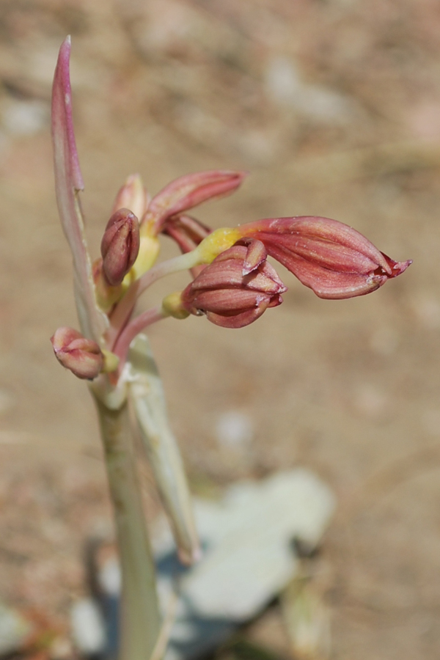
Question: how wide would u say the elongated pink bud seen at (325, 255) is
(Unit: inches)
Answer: 0.6 in.

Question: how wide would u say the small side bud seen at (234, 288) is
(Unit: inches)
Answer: 0.6 in.

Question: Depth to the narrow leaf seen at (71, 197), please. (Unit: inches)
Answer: 9.5 in.

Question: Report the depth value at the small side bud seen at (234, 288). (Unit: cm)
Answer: 23.2 cm.

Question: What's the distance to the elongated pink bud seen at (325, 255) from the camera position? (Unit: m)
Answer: 0.236 m.

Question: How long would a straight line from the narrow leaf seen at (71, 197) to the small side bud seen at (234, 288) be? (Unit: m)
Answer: 0.042 m.

